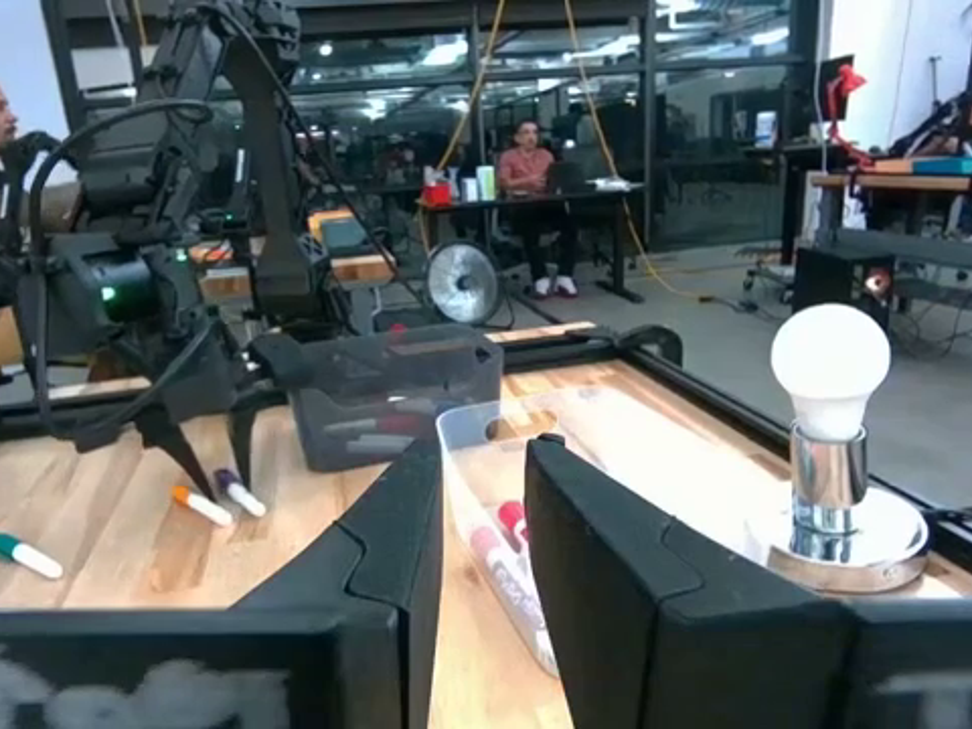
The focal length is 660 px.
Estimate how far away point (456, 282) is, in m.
3.47
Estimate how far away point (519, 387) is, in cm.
73.4
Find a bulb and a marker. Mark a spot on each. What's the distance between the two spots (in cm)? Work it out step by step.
Bulb: at (829, 343), depth ≈ 35.8 cm
Marker: at (11, 547), depth ≈ 46.7 cm
Offset in the image plane ≈ 53.8 cm
Depth offset = 46.7 - 35.8 = 10.9 cm
Straight-line distance = √(offset in the image plane² + depth offset²) = √(53.8² + 10.9²) = 54.9 cm
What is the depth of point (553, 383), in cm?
73.9
